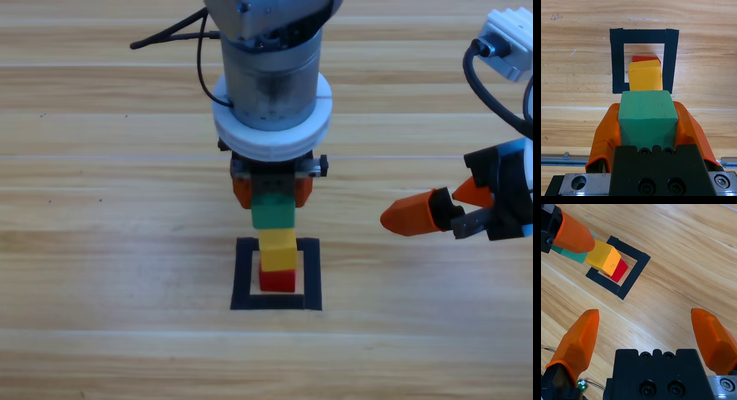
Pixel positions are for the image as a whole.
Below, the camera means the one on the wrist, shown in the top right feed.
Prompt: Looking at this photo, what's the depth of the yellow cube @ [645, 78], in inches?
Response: 7.3 inches

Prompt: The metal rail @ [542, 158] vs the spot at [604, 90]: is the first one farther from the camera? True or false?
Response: true

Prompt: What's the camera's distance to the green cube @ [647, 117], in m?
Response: 0.107 metres

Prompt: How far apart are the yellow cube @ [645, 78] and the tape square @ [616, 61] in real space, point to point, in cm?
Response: 9.0 centimetres

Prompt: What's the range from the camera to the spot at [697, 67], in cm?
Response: 26.1 centimetres

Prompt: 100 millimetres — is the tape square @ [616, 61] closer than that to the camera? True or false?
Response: false

